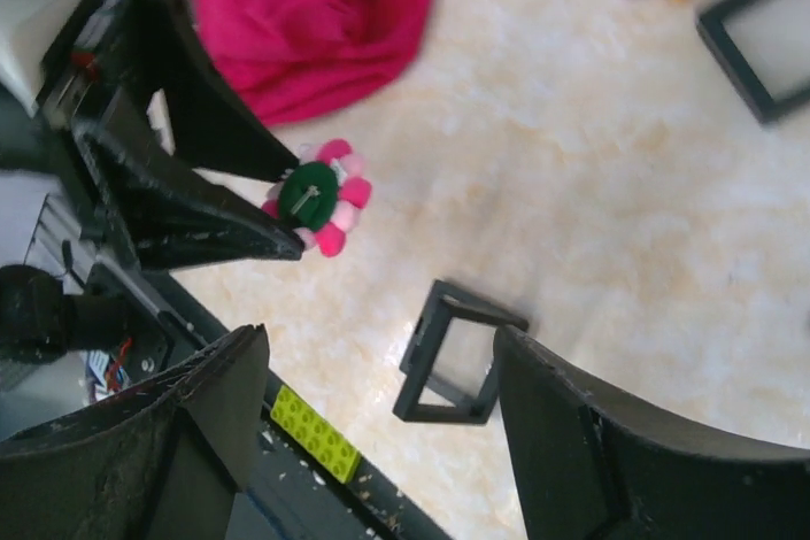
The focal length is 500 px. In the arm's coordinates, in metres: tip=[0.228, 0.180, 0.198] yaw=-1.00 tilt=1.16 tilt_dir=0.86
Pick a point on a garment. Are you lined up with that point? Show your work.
Garment: at (309, 46)
Going straight down, the gripper lands at: (550, 354)
Error right in the image ~ -0.150 m
Error up in the image ~ 0.231 m
Image right, in the arm's axes = (cos(yaw), sin(yaw)) = (cos(-1.00), sin(-1.00)) = (0.540, -0.841)
Image up, in the arm's axes = (-sin(yaw), cos(yaw)) = (0.841, 0.540)
Move = error right * image right + error up * image up = -0.150 * (0.540, -0.841) + 0.231 * (0.841, 0.540) = (0.113, 0.251) m
Goal = tip + move = (0.228, 0.180) + (0.113, 0.251) = (0.341, 0.431) m
Length of the move = sqrt(0.113**2 + 0.251**2) = 0.275 m
Lined up (within 0.02 m)? 0.275 >= 0.02, so no
